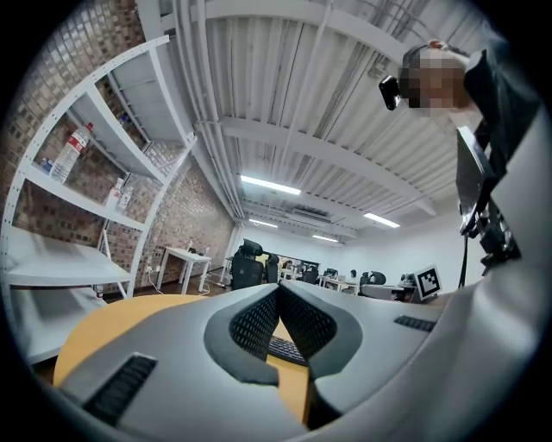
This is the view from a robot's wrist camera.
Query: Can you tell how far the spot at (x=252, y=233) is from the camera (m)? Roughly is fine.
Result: 4.45 metres
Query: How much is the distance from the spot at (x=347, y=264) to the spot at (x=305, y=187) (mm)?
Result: 3415 millimetres
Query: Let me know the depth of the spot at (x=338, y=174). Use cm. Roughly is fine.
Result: 243 centimetres
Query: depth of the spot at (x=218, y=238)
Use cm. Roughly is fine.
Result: 402 centimetres
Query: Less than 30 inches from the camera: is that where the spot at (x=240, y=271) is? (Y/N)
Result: N
